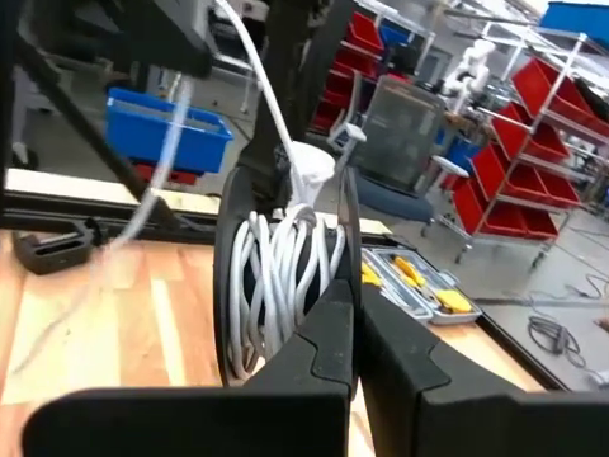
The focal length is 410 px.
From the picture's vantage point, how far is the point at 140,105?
1.985 m

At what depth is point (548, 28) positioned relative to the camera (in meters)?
2.875

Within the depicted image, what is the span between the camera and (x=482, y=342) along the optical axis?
663mm

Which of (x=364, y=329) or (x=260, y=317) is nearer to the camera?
(x=364, y=329)

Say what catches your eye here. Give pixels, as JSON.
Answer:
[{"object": "white cord", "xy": [277, 272]}]

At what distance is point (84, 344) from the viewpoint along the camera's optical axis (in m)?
0.405

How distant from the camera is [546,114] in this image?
111.11 inches

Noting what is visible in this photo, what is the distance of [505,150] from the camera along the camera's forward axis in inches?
118.57

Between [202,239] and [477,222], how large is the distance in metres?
2.922

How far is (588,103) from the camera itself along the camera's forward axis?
10.136 feet

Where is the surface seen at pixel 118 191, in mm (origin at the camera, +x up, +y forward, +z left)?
(62, 683, 306)

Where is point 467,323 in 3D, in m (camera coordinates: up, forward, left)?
(-0.163, 0.698, -0.281)

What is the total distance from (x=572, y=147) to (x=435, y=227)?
52.41 inches

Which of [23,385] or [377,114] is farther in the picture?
[377,114]

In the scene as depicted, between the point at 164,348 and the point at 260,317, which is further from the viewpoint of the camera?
the point at 164,348

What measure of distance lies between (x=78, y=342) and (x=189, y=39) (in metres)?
0.359

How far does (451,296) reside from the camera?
72.7cm

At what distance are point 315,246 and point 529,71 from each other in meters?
3.464
